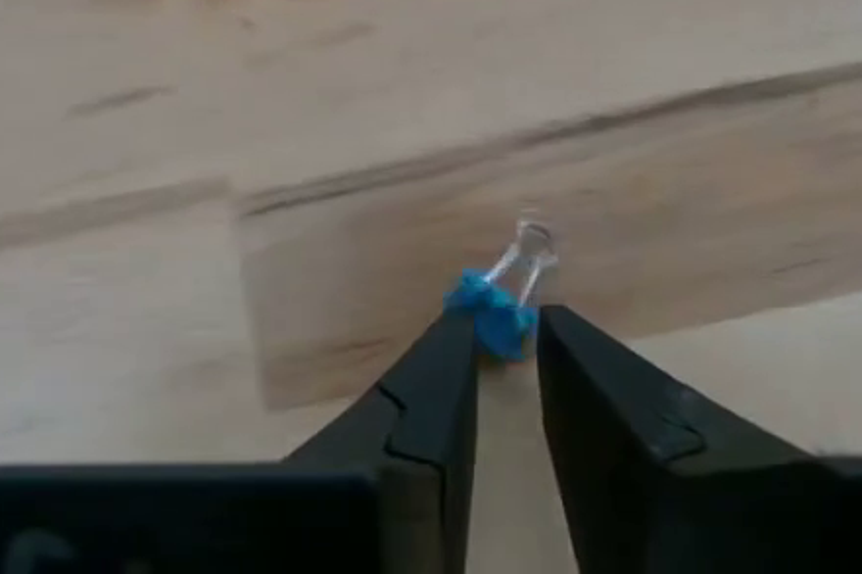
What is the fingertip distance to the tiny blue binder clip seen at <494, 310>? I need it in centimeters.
0.6 centimeters.

